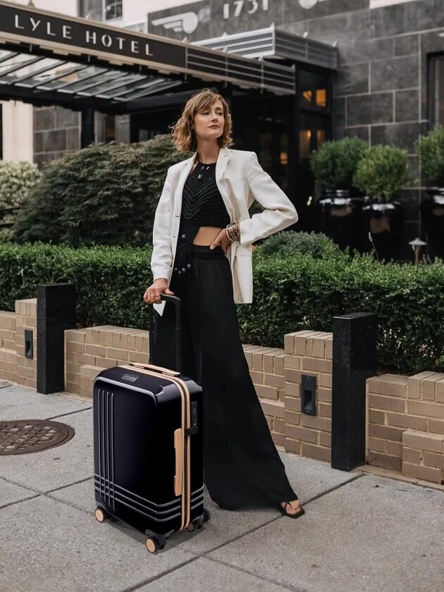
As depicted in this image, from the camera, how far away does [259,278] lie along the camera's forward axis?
227 inches

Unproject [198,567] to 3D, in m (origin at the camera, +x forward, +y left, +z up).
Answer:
(3.54, 0.11, -1.24)

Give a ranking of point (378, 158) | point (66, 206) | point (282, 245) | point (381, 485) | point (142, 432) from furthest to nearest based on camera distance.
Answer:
point (378, 158) > point (66, 206) > point (282, 245) > point (381, 485) > point (142, 432)

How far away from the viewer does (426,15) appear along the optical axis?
13.1 m

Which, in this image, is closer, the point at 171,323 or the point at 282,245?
the point at 171,323

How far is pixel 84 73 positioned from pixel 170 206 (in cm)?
1033

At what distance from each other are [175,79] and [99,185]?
160 inches

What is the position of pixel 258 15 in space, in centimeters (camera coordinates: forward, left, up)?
(1505, -70, 544)

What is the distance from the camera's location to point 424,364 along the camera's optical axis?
198 inches

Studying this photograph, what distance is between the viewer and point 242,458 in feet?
14.0

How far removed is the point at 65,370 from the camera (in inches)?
284

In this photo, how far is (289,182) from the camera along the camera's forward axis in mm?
14008

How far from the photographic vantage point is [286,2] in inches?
576

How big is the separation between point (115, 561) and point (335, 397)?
6.03 feet

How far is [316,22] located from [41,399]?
10.1m

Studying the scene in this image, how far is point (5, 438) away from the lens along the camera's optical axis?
5660 mm

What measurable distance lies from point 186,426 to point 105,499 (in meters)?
0.67

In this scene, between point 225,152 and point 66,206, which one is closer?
point 225,152

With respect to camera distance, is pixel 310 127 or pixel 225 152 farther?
pixel 310 127

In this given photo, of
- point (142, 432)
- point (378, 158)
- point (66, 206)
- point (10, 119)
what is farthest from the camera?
point (10, 119)

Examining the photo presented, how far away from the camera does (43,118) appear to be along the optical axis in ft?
61.5

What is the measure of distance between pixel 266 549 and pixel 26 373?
4.28 metres

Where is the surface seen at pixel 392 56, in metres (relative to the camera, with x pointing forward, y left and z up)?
(13.43, -2.94, 4.14)
